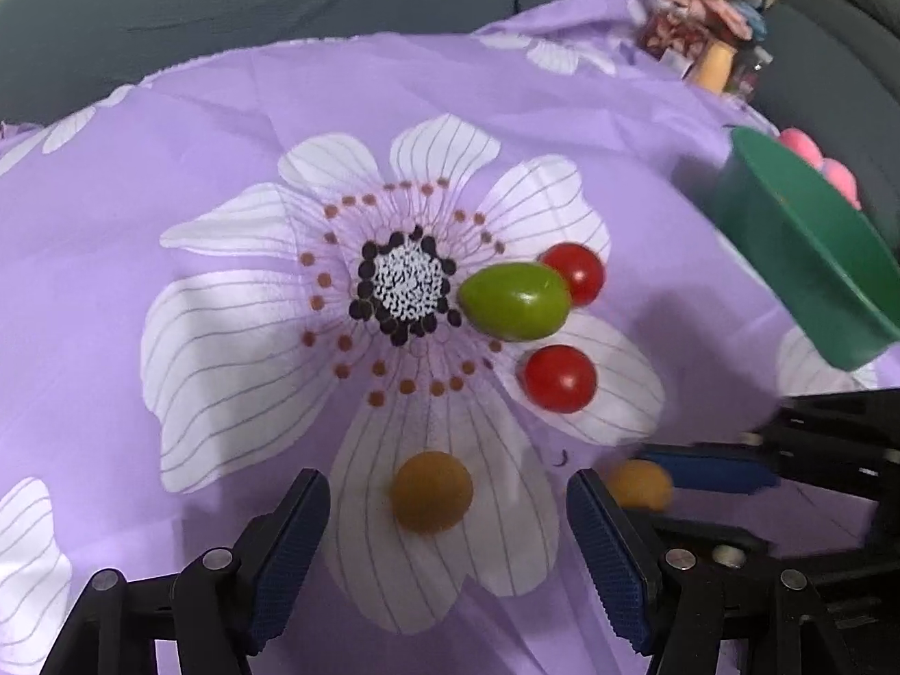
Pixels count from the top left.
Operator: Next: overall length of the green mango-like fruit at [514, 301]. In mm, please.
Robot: 47 mm
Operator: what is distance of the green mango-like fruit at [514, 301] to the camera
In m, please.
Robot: 0.165 m
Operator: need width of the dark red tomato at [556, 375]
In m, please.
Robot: 0.030 m
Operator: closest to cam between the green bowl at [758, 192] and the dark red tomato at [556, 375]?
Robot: the dark red tomato
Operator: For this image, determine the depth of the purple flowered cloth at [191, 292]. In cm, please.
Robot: 13.6 cm
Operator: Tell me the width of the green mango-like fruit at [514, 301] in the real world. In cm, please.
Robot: 3.3 cm
